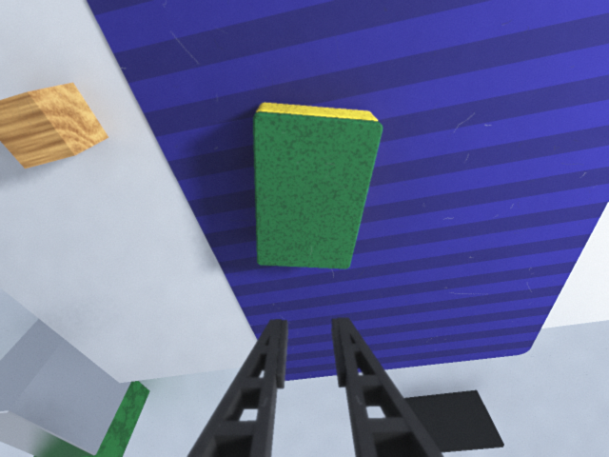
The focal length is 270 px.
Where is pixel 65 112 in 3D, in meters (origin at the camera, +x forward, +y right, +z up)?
(0.131, -0.116, 0.056)

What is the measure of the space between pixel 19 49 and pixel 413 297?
296 millimetres

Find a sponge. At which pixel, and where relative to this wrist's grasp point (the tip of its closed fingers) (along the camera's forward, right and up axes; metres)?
[311, 182], offset (0.047, 0.002, 0.059)

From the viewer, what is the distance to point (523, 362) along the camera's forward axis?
1704 millimetres

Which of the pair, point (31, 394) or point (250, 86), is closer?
point (250, 86)

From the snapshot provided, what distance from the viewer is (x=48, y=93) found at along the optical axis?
0.410 ft

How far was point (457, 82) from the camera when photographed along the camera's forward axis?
0.14 m

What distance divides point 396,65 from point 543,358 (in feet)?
7.51

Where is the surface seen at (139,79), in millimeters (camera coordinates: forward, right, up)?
(138, -84, 76)

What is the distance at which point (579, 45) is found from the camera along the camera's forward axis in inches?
5.24

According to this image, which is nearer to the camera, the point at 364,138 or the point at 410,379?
the point at 364,138

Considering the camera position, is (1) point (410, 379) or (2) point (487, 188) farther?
(1) point (410, 379)

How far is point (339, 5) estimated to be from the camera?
0.12 meters

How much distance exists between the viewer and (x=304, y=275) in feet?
0.72

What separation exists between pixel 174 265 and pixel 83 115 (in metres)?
0.11

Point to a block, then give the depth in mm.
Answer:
(48,125), 124 mm

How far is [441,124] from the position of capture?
154 mm

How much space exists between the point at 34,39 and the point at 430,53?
0.19 metres

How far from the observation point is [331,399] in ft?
6.42
